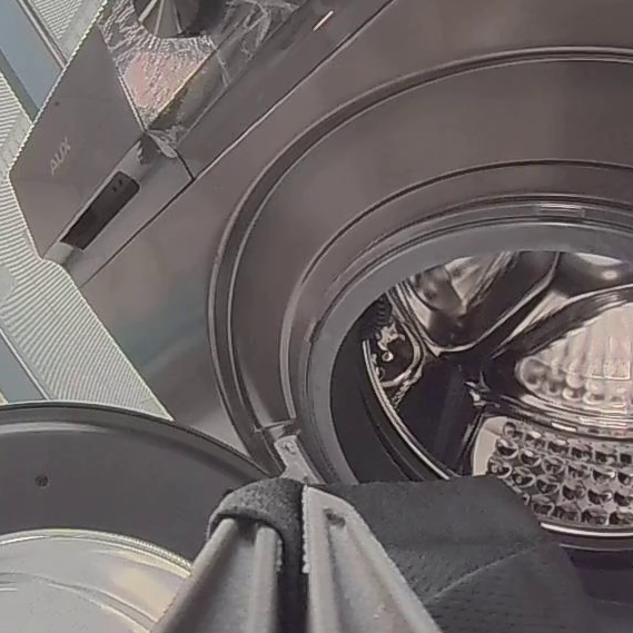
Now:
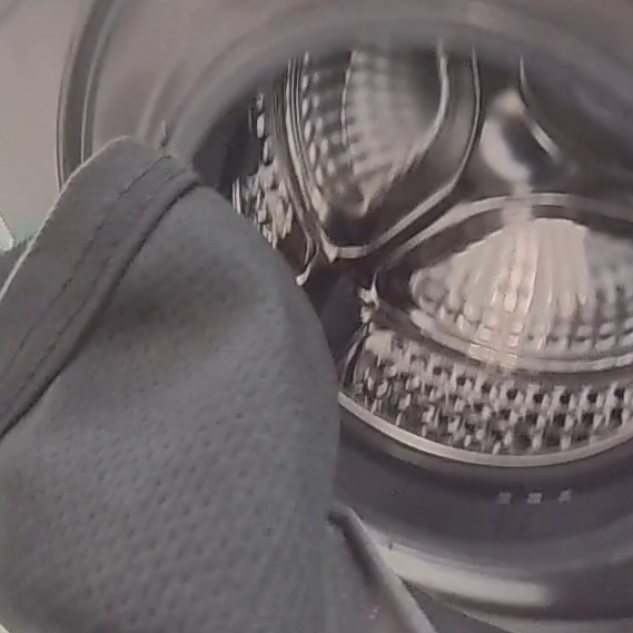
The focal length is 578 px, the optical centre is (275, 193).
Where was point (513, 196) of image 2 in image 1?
[603, 287]
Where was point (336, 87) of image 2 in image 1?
hidden
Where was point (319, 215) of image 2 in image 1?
[423, 322]
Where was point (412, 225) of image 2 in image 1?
[511, 319]
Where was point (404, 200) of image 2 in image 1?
[501, 300]
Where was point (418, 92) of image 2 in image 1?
hidden
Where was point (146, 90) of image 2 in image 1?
[291, 286]
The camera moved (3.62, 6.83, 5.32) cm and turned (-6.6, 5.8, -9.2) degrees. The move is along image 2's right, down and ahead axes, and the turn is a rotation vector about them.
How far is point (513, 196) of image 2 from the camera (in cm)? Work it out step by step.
Same point in image 1: (603, 287)
Lens distortion: too large to triangulate
Depth ≈ 49.9 cm
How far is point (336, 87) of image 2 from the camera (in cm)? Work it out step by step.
Same point in image 1: hidden, so can't triangulate
Depth ≈ 56.8 cm
